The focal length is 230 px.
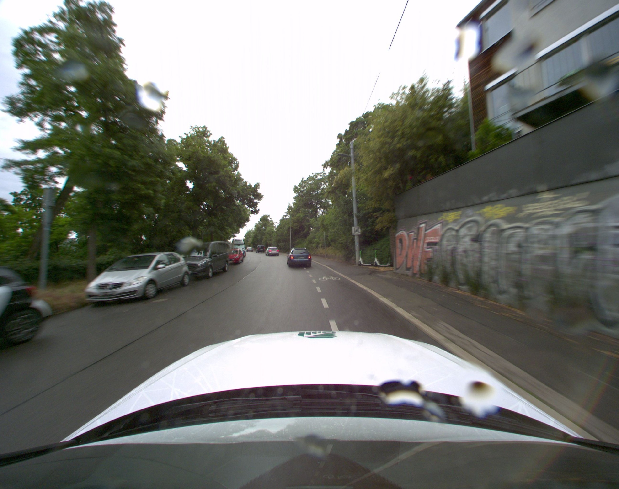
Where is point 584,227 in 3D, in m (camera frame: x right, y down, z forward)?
(4.35, -0.24, 3.72)

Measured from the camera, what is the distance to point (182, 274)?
33.4ft

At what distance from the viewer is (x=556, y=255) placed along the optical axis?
4.12 metres

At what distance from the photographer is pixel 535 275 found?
4.39 meters

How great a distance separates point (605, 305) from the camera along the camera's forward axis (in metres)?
3.38

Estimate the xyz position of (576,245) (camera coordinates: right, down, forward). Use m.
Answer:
(4.34, 0.04, 3.82)

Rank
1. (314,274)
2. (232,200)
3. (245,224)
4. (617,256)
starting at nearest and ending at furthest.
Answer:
(617,256) → (314,274) → (232,200) → (245,224)

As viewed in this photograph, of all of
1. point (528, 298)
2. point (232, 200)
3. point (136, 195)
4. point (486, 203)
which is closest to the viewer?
point (528, 298)

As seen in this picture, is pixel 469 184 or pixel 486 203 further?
pixel 469 184

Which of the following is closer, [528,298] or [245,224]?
[528,298]

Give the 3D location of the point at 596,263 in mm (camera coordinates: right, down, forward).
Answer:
(3929, 285, 3215)

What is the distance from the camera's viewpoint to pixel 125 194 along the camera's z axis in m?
9.16

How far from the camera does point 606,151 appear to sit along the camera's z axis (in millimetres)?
3451

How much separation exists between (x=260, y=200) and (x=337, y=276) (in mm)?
12111

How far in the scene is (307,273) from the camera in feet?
42.6

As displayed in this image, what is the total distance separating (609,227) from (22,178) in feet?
68.7

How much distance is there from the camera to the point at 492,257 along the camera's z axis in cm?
556

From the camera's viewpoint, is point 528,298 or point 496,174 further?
point 496,174

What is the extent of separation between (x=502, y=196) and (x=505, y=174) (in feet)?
1.54

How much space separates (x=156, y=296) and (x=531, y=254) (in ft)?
33.6

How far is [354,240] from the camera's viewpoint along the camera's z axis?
16.9 metres

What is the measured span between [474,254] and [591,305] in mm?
2677

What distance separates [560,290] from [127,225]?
1462 cm
